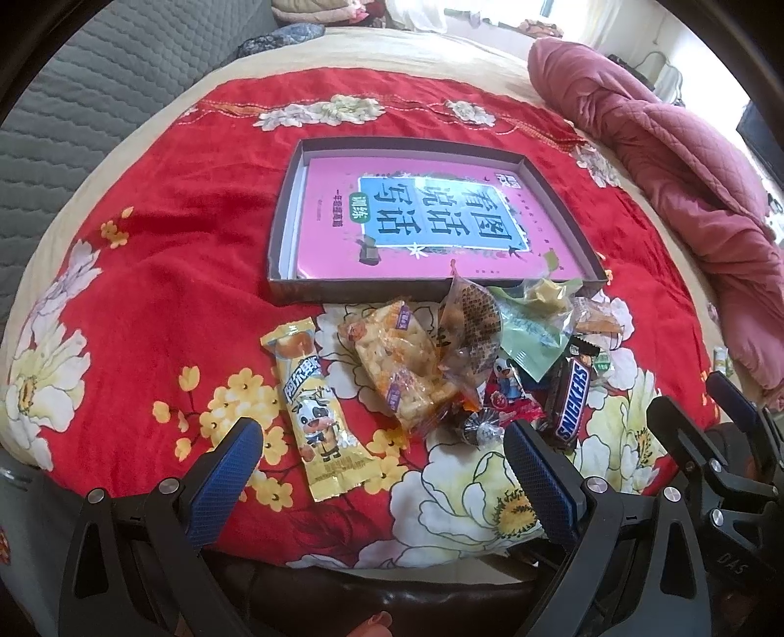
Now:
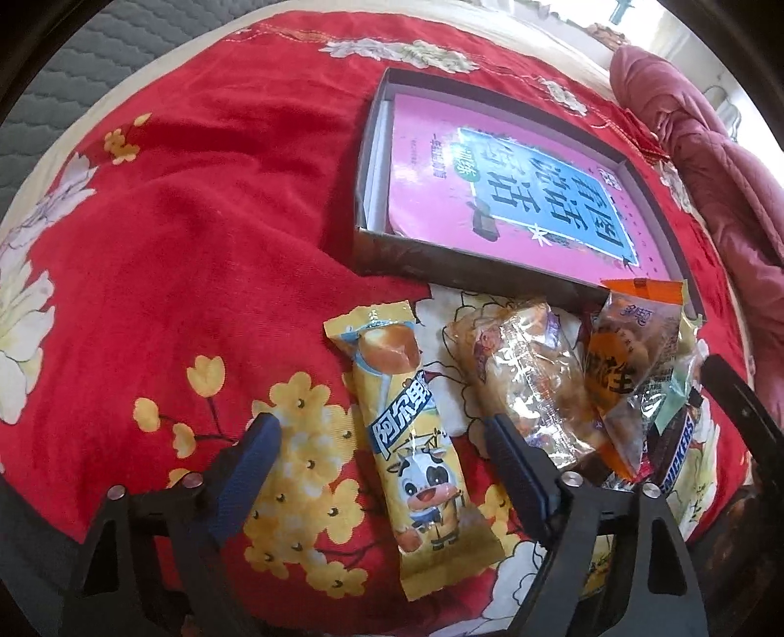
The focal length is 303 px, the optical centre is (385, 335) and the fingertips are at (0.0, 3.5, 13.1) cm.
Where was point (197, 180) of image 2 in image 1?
[174, 257]
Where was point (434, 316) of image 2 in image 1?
[330, 324]
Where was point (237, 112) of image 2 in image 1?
[194, 201]
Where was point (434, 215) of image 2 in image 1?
[329, 256]
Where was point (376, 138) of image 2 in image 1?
[291, 205]
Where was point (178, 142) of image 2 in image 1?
[156, 228]
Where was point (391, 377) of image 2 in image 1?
[292, 360]
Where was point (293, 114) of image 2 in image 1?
[233, 197]
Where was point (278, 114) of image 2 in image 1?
[222, 199]
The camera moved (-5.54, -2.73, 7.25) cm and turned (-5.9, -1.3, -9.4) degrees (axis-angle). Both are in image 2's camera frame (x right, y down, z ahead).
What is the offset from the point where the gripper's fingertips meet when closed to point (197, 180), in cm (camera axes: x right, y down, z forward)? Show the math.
In image 1: (174, 257)
Lens distortion: too large to triangulate
Depth ≈ 14.7 cm
Right of the camera ≈ -12.0 cm
Down from the camera ≈ -9.9 cm
From the fingertips = (right, down, depth) - fingertips = (-12.0, -9.9, 14.7) - (0.0, 3.5, 13.1) = (-12.0, -13.4, 1.6) cm
If I closed now, would that point be between the fingertips? no
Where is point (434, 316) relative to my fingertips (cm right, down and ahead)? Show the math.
In image 1: (330, 324)
Lens distortion: small
With the camera's turn undone = (330, 324) rotated by (5.9, 1.3, 9.4) degrees = (342, 284)
Shift in x = 342 - 434 = -92 px
Pixels from centre = 342 - 385 = -43 px
Depth = (focal length × move right - pixels from centre × move ahead) / shift = (303 × (-5.54) - (-43) × 7.25) / (-92) = (-1678.62 - (-311.75)) / (-92) = -1366.87 / (-92) = 14.9 cm
Right of the camera = (x - centre x) × depth / focal length = (434 - 385) × 14.9 / 303 = 2.4 cm
Down from the camera = (y - centre y) × depth / focal length = (316 - 335) × 14.9 / 303 = -0.9 cm
From the fingertips = (right, down, depth) - fingertips = (2.4, -0.9, 14.9) - (0.0, 3.5, 13.1) = (2.4, -4.4, 1.8) cm
If I closed now, would that point be between the fingertips? no
